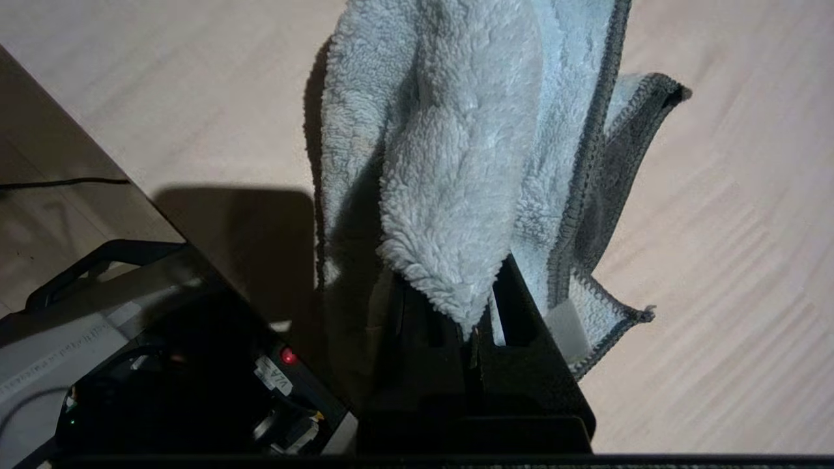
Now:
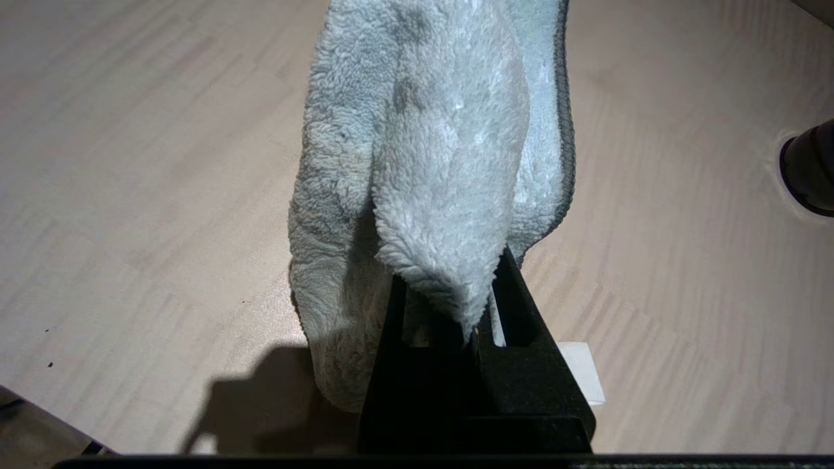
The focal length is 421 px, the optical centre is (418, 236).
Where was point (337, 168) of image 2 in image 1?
moved
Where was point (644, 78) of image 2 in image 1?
out of view
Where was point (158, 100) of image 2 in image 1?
out of view
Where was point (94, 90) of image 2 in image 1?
out of view
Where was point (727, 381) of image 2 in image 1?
out of view
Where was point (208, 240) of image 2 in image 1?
hidden
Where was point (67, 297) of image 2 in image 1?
[189, 93]
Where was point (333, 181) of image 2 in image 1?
moved
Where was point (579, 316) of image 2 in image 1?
[771, 318]
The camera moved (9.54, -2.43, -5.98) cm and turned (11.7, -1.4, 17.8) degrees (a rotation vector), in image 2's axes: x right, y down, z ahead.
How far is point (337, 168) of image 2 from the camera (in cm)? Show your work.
Match in image 1: it moved, so can't triangulate
Estimated depth: about 11.7 cm
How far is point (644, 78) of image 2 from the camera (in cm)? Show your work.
Match in image 1: out of view, so can't triangulate
Estimated depth: about 32.0 cm
